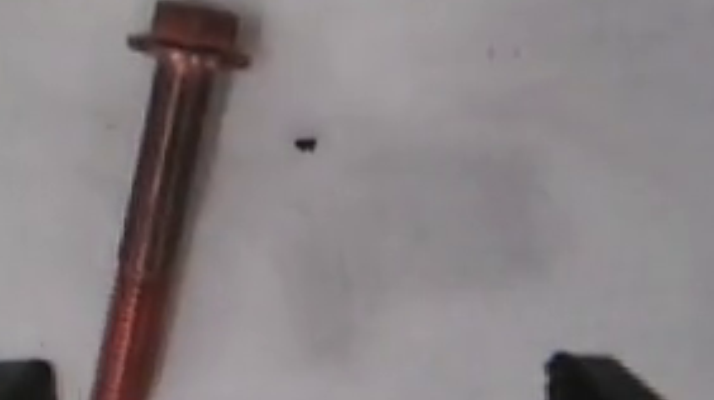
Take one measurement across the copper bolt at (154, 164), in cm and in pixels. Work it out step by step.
True span ~ 6.6 cm
Edge pixels: (94, 374), (202, 2)
Span in the image = sqrt((202 - 94)**2 + (374 - 2)**2) = 387 px
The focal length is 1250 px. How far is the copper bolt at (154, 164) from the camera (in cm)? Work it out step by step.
Distance = focal length * true span / span in the image = 1250 * 6.6 / 387 = 21.3 cm
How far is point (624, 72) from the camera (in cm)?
20.9
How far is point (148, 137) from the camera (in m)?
0.21
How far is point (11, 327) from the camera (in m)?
0.22
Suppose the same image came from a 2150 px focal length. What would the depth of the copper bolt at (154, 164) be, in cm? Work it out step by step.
Distance = focal length * true span / span in the image = 2150 * 6.6 / 387 = 36.7 cm
